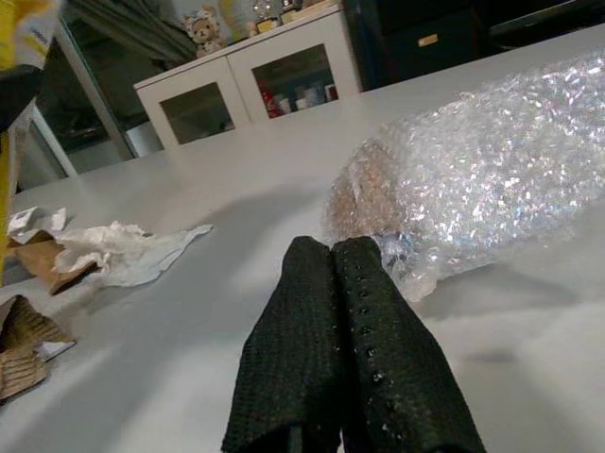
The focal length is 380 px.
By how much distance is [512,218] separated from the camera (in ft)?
0.494

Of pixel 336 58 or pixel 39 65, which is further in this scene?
pixel 336 58

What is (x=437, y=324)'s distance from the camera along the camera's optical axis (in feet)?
0.539

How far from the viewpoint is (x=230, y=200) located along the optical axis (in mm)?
415

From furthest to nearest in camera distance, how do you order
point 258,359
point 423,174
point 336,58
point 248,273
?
point 336,58 → point 248,273 → point 423,174 → point 258,359

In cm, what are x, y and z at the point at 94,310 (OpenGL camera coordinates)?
(-15.9, -6.8, -29.2)

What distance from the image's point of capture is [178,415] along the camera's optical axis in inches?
6.74

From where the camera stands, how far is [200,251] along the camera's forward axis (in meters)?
0.322

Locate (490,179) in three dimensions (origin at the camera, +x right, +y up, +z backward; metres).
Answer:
(0.076, 0.016, -0.155)

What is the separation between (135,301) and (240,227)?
103mm

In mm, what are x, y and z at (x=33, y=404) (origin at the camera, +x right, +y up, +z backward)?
(-150, -103, -214)

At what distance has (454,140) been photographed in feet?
0.562

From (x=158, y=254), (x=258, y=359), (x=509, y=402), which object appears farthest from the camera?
(x=158, y=254)

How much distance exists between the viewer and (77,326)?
0.278m

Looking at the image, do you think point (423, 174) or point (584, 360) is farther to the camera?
point (423, 174)

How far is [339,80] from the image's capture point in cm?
110.3

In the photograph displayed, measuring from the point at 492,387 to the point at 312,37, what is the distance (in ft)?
3.564

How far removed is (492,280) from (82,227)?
52.4 centimetres

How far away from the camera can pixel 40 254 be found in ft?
1.282

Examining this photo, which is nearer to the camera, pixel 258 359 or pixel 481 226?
pixel 258 359

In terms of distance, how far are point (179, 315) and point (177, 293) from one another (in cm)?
3.0

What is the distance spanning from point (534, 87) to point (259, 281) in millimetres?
179

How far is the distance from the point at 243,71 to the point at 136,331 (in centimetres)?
105.3
